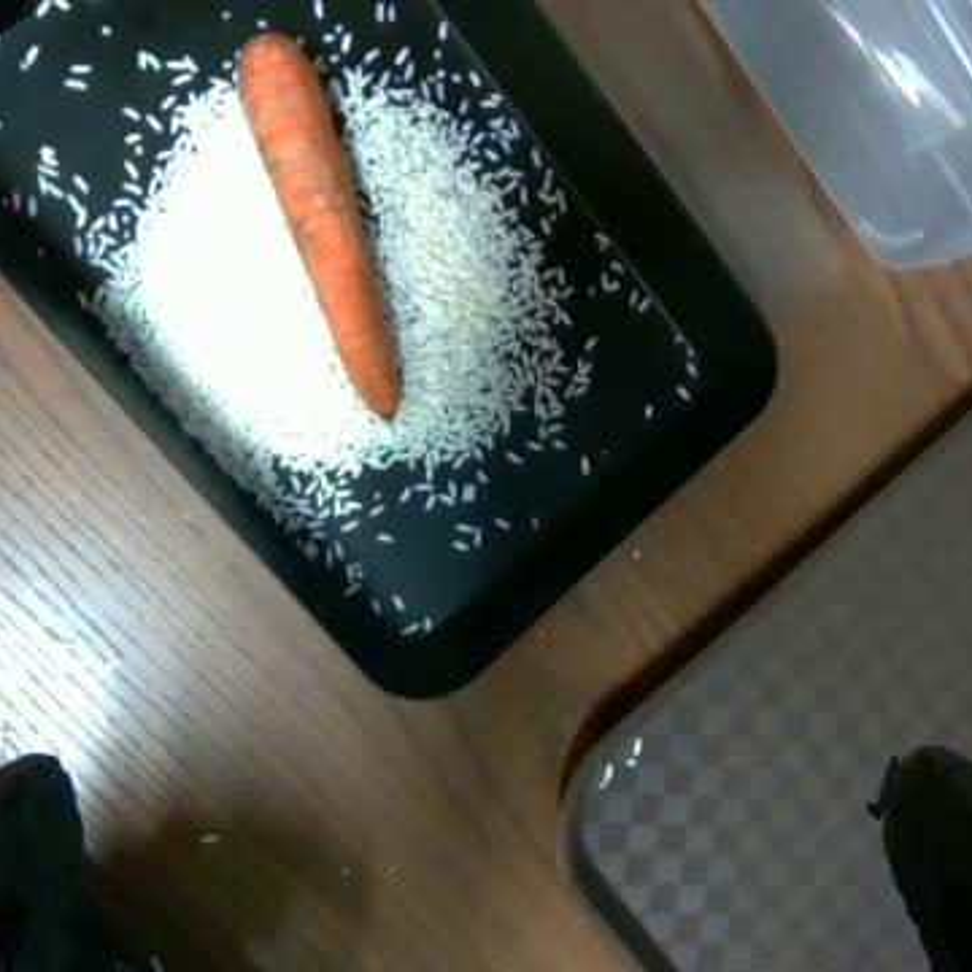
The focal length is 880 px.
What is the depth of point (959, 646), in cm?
38.5
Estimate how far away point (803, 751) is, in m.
0.368
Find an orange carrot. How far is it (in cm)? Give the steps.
Pixel: (287, 109)
Edge pixels: (295, 238), (360, 213)
Apparent span = √((360 − 295)² + (238 − 213)²) = 70 px
Actual span ≈ 2.3 cm
Depth = focal length × actual span ÷ apparent span = 880 × 2.3 ÷ 70 = 28.9 cm
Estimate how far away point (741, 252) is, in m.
0.352
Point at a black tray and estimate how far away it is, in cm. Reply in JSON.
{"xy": [689, 346], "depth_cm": 34.4}
